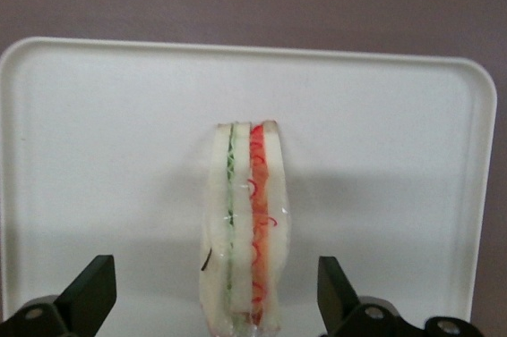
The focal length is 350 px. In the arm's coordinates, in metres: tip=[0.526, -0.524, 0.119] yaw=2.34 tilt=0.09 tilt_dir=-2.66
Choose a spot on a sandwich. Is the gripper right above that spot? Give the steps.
Sandwich: at (245, 236)
Spot straight below the gripper: (222, 235)
Error right in the image ≈ 0.014 m
Error up in the image ≈ -0.001 m
Image right, in the arm's axes = (cos(yaw), sin(yaw)) = (cos(2.34), sin(2.34)) = (-0.696, 0.718)
Image up, in the arm's axes = (-sin(yaw), cos(yaw)) = (-0.718, -0.696)
Move = error right × image right + error up × image up = 0.014 × (-0.696, 0.718) + (-0.001) × (-0.718, -0.696) = (-0.009, 0.011) m
Target = tip + move = (0.526, -0.524) + (-0.009, 0.011) = (0.517, -0.513) m
Distance to move = √((-0.009)² + 0.011²) = 0.014 m
Lined up (within 0.02 m)? 0.014 < 0.02, so yes
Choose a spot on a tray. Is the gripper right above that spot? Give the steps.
Tray: at (90, 128)
Spot straight below the gripper: (222, 235)
Error right in the image ≈ -0.104 m
Error up in the image ≈ 0.062 m
Image right, in the arm's axes = (cos(yaw), sin(yaw)) = (cos(2.34), sin(2.34)) = (-0.696, 0.718)
Image up, in the arm's axes = (-sin(yaw), cos(yaw)) = (-0.718, -0.696)
Move = error right × image right + error up × image up = -0.104 × (-0.696, 0.718) + 0.062 × (-0.718, -0.696) = (0.028, -0.118) m
Target = tip + move = (0.526, -0.524) + (0.028, -0.118) = (0.554, -0.642) m
Distance to move = √(0.028² + (-0.118)²) = 0.121 m
Lined up (within 0.02 m)? 0.121 ≥ 0.02, so no
